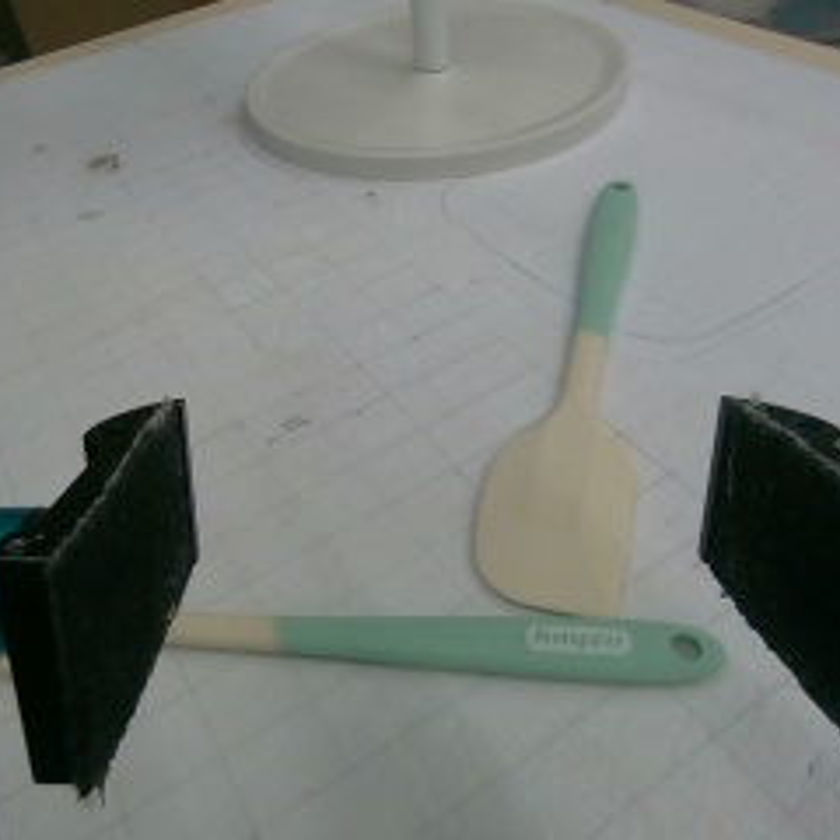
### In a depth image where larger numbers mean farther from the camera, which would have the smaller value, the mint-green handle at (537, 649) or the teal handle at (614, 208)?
the mint-green handle

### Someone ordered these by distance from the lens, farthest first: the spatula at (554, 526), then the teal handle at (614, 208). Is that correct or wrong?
wrong

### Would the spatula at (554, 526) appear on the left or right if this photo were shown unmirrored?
right

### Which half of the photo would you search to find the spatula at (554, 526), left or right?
right

